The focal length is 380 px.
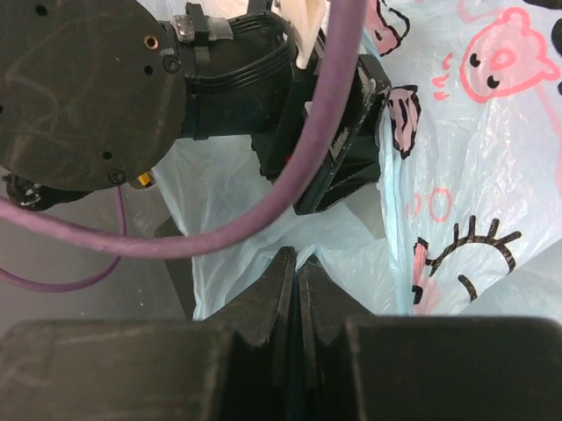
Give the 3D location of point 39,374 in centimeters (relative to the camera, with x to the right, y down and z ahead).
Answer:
(-1.9, 1.3, 3.1)

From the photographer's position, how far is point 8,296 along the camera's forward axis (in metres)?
0.577

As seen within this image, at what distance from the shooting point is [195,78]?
17.4cm

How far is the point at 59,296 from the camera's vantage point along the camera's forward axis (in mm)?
506

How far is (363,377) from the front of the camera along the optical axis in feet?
0.097

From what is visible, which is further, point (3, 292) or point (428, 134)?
point (3, 292)

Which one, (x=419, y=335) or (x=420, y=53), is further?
(x=420, y=53)

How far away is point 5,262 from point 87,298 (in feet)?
0.702

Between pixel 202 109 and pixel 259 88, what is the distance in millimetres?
29

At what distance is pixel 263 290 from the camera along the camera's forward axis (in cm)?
9.7

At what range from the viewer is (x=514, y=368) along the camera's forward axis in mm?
29

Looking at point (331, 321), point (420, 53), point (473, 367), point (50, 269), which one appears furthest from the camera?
point (50, 269)

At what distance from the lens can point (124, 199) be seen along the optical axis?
18.23 inches

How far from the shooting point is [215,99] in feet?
0.598

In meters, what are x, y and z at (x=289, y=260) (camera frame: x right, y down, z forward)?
(0.003, 0.017, 0.125)

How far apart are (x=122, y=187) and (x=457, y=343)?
1.598 feet

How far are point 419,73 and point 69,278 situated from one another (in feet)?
1.596

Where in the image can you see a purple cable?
(223, 232)
